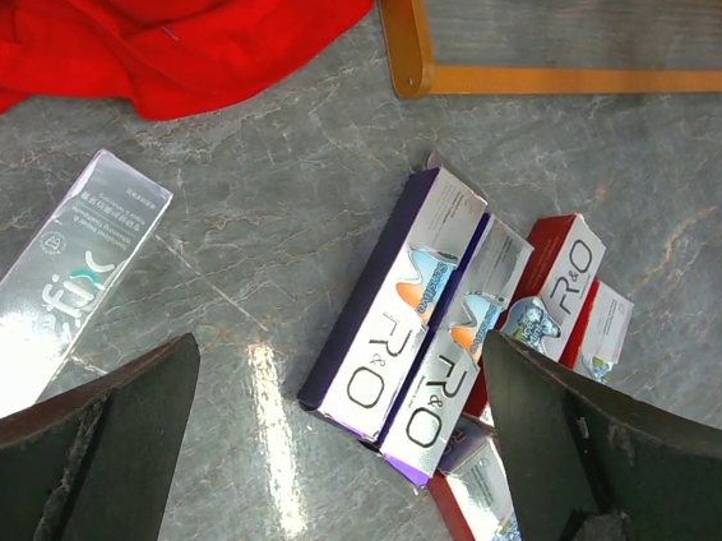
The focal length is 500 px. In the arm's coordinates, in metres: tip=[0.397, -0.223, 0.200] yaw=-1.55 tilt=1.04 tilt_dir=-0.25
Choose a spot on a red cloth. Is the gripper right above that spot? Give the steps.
Red cloth: at (177, 45)
Where the gripper would land: (223, 340)
Error right in the image ≈ -0.035 m
Error up in the image ≈ 0.177 m
Image right, in the arm's axes = (cos(yaw), sin(yaw)) = (cos(-1.55), sin(-1.55)) = (0.021, -1.000)
Image up, in the arm's axes = (-sin(yaw), cos(yaw)) = (1.000, 0.021)
Move = error right * image right + error up * image up = -0.035 * (0.021, -1.000) + 0.177 * (1.000, 0.021) = (0.176, 0.039) m
Target = tip + move = (0.397, -0.223) + (0.176, 0.039) = (0.573, -0.184) m
Length of the move = sqrt(0.176^2 + 0.039^2) = 0.180 m
Lined up (within 0.02 m)? 0.180 >= 0.02, so no
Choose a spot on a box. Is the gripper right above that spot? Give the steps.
Box: at (351, 389)
Where the gripper would land: (223, 340)
Error right in the image ≈ 0.073 m
Error up in the image ≈ -0.031 m
Image right, in the arm's axes = (cos(yaw), sin(yaw)) = (cos(-1.55), sin(-1.55)) = (0.021, -1.000)
Image up, in the arm's axes = (-sin(yaw), cos(yaw)) = (1.000, 0.021)
Move = error right * image right + error up * image up = 0.073 * (0.021, -1.000) + (-0.031) * (1.000, 0.021) = (-0.029, -0.074) m
Target = tip + move = (0.397, -0.223) + (-0.029, -0.074) = (0.368, -0.297) m
Length of the move = sqrt((-0.029)^2 + (-0.074)^2) = 0.079 m
Lined up (within 0.02 m)? 0.079 >= 0.02, so no
